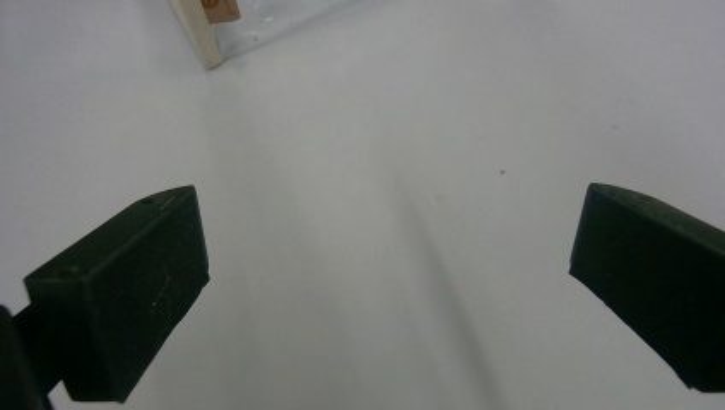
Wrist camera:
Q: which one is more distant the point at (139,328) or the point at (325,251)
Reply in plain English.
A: I'd go with the point at (325,251).
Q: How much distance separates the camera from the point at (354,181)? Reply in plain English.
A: 20.0 centimeters, roughly.
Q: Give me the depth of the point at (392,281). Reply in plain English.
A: It's about 18.5 centimeters away.
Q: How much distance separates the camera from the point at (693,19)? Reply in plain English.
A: About 21.1 centimeters.
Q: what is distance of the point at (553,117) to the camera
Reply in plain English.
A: 20.2 centimeters, roughly.
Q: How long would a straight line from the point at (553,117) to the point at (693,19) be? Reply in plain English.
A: Close to 10.3 centimeters.
